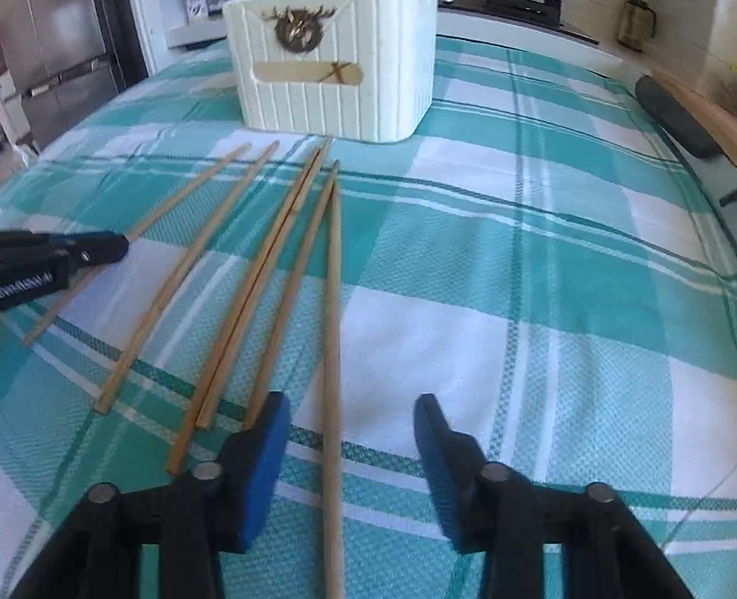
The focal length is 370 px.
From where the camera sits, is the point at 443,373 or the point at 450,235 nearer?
the point at 443,373

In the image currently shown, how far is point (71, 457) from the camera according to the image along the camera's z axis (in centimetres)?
11.4

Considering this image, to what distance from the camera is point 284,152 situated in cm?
25.9

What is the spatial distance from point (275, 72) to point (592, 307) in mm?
271

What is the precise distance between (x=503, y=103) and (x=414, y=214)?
0.236 meters

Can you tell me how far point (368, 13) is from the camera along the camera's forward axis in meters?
0.184

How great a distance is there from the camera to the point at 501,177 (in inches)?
9.40

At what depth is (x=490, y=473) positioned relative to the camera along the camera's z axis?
0.075 m

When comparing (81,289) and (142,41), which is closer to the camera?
(81,289)

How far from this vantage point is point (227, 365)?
14.4 cm

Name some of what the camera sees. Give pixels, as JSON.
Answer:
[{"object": "steel fridge", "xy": [52, 6]}]

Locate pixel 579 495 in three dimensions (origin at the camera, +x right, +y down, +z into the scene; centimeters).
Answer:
(5.2, 4.7, 6.9)

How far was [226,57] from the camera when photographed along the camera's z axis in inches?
19.79

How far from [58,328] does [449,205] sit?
0.252m

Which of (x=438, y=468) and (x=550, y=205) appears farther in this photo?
(x=550, y=205)

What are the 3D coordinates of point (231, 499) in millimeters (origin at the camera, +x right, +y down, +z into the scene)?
(-29, 44, 67)

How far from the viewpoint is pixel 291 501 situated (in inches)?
4.53

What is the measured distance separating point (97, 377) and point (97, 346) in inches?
0.78
